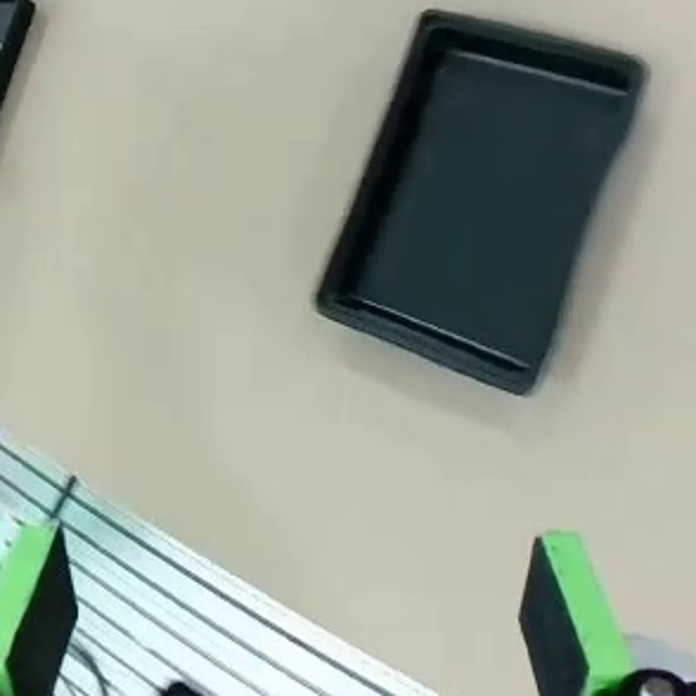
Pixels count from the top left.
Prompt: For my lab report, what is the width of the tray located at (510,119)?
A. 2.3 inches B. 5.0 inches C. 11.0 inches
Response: B.

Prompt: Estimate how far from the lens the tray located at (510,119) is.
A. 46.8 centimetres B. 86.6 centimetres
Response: A.

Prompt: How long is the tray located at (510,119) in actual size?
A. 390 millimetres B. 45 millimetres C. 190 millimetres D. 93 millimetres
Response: C.

